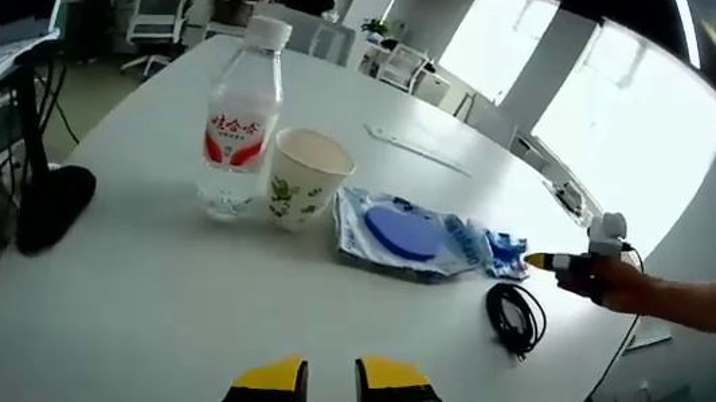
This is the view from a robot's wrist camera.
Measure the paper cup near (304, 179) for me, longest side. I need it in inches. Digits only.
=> 4
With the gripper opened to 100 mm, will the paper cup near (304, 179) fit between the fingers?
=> yes
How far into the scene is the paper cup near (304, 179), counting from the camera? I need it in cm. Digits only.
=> 22
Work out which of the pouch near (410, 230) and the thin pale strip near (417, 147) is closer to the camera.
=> pouch
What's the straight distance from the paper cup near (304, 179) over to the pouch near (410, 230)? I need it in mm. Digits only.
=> 163
